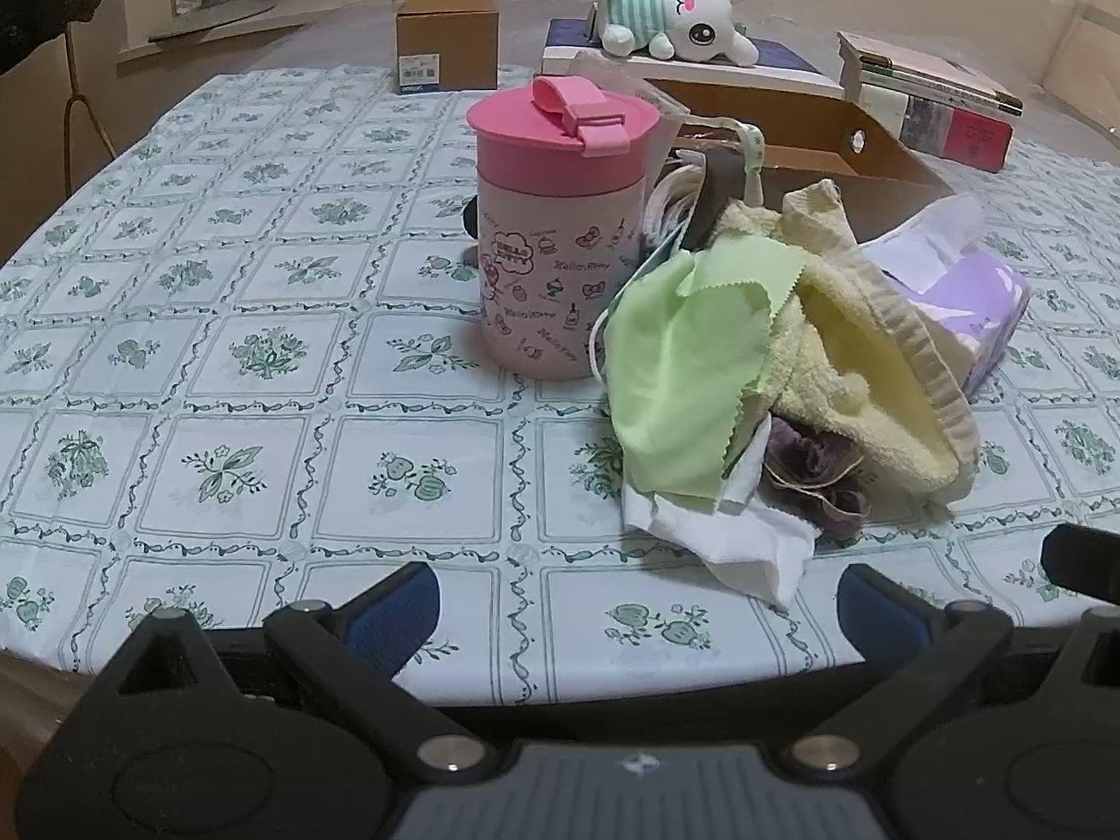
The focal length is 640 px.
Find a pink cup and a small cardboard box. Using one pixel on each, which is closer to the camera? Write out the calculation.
Pink cup: at (559, 144), depth ≈ 24.3 cm
Small cardboard box: at (444, 35), depth ≈ 61.4 cm
Comparison: 24.3 < 61.4
Closer: pink cup
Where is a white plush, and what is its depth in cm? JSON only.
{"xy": [678, 16], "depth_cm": 60.5}
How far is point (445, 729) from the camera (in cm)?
6.4
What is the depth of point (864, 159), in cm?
58.1
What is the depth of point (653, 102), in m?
0.297
